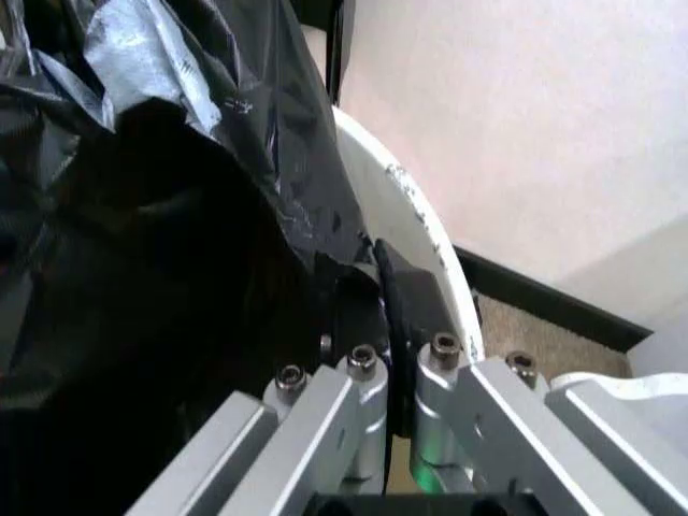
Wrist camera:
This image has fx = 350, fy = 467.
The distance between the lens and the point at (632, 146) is 39.8 centimetres.
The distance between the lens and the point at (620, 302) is 53.9 centimetres.
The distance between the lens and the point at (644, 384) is 48.3 centimetres.
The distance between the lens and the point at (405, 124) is 43.6 centimetres.
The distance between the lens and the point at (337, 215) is 13.3 centimetres.
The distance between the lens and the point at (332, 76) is 30.8 centimetres.
